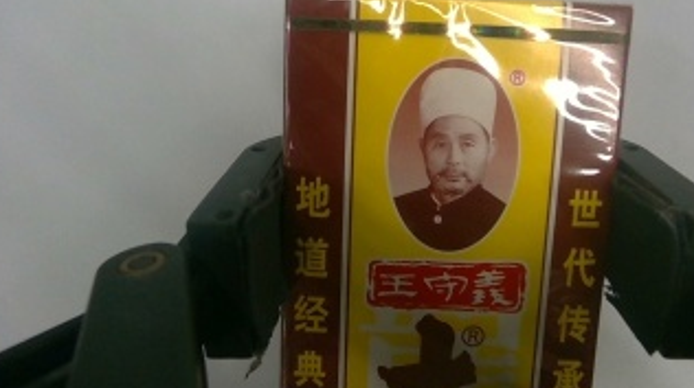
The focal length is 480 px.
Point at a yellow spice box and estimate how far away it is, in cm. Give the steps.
Position in the image: (455, 207)
Endpoints: (286, 195), (608, 203)
Size in pixels = √((608 − 286)² + (203 − 195)²) = 322 px
Actual size ≈ 5.5 cm
Depth = focal length × actual size / size in pixels = 480 × 5.5 / 322 = 8.2 cm
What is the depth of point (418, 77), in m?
0.078
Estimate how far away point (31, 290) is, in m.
0.132
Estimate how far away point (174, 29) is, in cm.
13.4
